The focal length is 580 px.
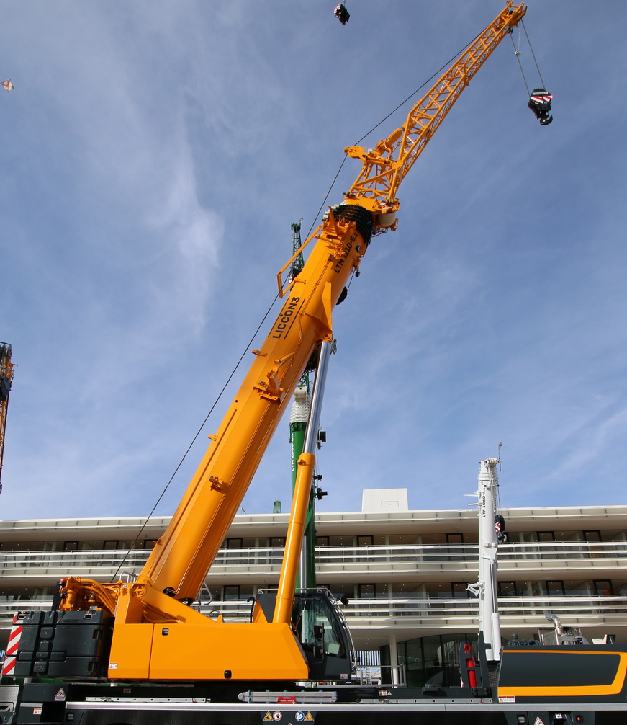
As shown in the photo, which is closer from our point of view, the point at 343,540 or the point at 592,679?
the point at 592,679

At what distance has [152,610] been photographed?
32.1 feet

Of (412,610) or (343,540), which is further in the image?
(343,540)

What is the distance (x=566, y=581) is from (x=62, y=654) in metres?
35.5

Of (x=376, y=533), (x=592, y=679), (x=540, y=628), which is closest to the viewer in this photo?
(x=592, y=679)

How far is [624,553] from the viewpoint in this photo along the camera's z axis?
35.9m

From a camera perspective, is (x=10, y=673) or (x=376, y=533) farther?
(x=376, y=533)

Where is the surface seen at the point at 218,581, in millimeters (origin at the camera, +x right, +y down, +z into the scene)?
(-5781, 13341, 35310)

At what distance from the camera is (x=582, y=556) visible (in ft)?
117

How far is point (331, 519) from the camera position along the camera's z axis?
35502mm

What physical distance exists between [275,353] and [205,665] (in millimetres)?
5960

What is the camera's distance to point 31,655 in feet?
32.2

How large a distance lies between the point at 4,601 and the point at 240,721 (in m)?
34.1

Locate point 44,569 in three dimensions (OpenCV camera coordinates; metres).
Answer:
(-16.50, 12.69, 35.64)

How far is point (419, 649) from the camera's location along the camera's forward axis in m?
35.7

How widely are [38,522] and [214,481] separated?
32270 mm

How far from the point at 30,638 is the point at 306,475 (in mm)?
5459

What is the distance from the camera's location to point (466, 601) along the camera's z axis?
3206 cm

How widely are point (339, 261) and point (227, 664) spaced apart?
8.51 metres

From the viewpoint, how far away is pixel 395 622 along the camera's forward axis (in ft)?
105

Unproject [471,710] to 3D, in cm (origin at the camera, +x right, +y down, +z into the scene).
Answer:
(250, 553, 918)

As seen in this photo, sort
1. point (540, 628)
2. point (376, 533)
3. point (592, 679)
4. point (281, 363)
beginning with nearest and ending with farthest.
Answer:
point (592, 679) < point (281, 363) < point (540, 628) < point (376, 533)

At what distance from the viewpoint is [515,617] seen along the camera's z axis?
1261 inches
